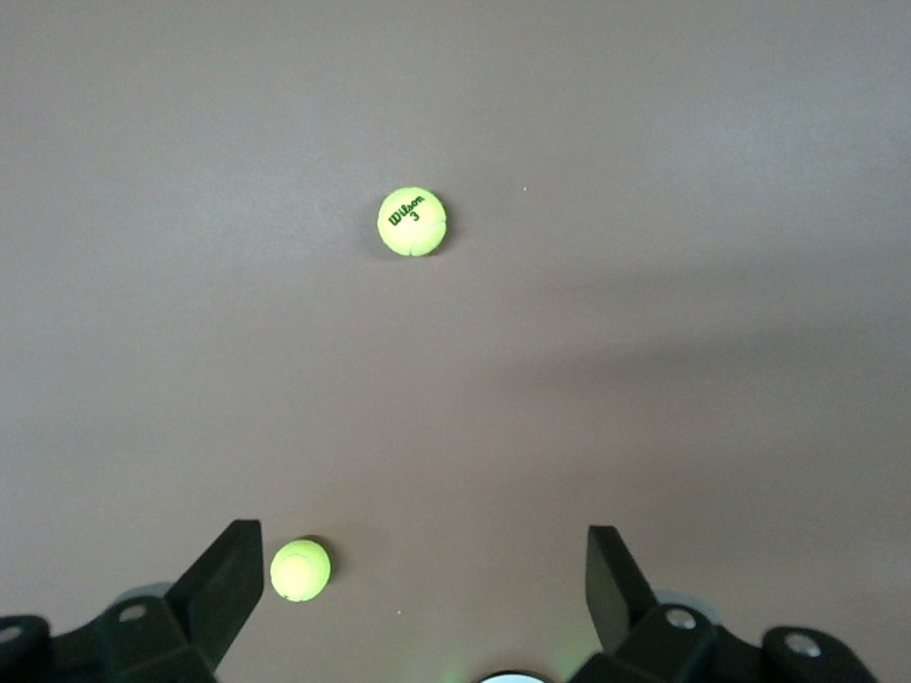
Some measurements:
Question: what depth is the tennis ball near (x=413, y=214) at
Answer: 53.3 centimetres

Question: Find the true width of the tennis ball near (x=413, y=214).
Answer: 6.7 centimetres

